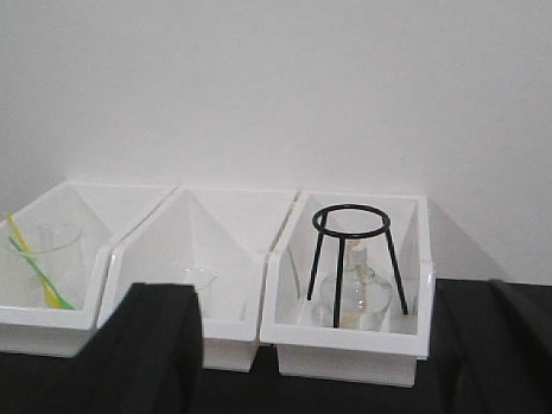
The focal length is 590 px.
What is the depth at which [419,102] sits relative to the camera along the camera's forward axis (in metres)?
0.66

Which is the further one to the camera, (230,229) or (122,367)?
(230,229)

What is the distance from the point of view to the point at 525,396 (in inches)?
3.14

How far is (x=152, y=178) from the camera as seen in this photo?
30.35 inches

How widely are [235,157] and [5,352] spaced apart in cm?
32.5

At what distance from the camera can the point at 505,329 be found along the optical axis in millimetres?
95

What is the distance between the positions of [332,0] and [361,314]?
0.34 m

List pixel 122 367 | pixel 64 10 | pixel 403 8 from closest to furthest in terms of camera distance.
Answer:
1. pixel 122 367
2. pixel 403 8
3. pixel 64 10

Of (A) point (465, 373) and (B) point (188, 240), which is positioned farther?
(B) point (188, 240)

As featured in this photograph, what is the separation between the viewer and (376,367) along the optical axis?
55.3 centimetres

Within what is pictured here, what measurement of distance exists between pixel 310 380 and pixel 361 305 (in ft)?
0.30

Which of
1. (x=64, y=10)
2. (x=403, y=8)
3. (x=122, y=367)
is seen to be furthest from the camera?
(x=64, y=10)

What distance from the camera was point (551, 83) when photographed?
0.63 metres

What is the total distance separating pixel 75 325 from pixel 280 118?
317 mm

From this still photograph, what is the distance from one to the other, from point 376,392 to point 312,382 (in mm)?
61

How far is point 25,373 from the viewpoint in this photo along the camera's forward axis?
612 mm

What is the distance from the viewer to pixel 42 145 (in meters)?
0.78

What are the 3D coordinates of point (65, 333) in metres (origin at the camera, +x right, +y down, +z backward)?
(-0.206, 0.124, -0.609)

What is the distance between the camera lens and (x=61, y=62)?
2.409ft

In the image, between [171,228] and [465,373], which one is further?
[171,228]

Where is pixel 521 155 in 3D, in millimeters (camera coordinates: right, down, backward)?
(284, -59, -663)

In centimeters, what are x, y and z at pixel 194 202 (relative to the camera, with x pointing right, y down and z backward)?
(-10.4, -0.7, -75.9)

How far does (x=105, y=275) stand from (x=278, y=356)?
19.0 cm
